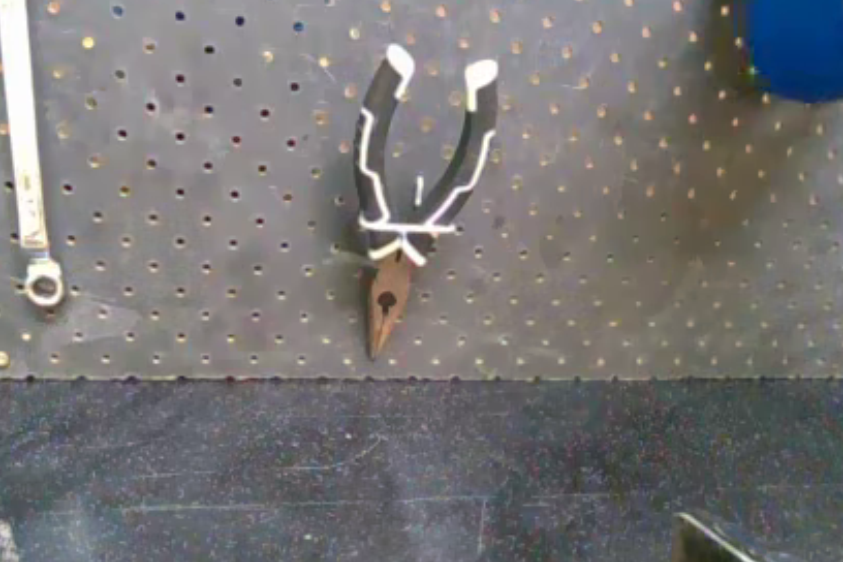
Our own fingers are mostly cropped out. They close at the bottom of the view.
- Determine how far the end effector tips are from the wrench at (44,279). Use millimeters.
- The gap between the jaw tips and the wrench at (44,279) is about 277 mm.
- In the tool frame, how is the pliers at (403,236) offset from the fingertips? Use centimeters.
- The fingertips will meet the pliers at (403,236) after a gripper-frame move of 2.1 cm to the right, 3.4 cm down and 22.6 cm forward.
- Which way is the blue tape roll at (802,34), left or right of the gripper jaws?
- The blue tape roll at (802,34) is positioned to the gripper's right.
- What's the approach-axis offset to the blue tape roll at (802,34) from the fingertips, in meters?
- Projected onto the approach axis, the distance from the fingertips to the blue tape roll at (802,34) comes to 0.262 m.
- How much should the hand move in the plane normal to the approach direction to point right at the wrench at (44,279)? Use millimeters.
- In the gripper's frame, pointing the fingers straight at the wrench at (44,279) calls for a shift of 154 mm to the left and 59 mm down.
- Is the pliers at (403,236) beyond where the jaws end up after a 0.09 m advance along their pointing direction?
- Yes
